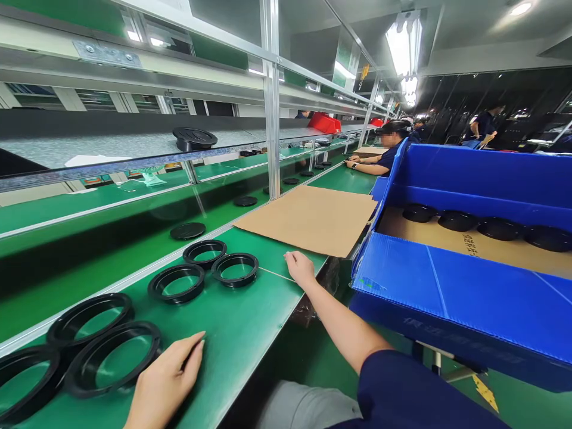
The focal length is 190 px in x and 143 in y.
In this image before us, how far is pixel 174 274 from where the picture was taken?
52.4cm

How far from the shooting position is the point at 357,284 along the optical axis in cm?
27.5

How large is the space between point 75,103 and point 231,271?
112.18 inches

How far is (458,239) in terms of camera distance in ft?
2.093

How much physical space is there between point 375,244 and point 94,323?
2.135 ft

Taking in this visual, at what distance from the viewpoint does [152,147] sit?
0.536m

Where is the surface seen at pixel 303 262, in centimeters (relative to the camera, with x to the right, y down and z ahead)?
(4.5, 16.7, 50.3)

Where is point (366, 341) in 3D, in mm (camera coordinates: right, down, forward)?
(149, 310, 353)

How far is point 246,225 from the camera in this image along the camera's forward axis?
129.0cm

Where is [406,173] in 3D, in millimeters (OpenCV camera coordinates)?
(460, -208, 718)

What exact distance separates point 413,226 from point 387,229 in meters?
0.111

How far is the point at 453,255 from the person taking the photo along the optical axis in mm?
365

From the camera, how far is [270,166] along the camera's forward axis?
0.878 m

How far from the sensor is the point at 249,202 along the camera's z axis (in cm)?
97.3

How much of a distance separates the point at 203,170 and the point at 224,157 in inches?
35.62

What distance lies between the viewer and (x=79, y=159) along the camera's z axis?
0.394 metres
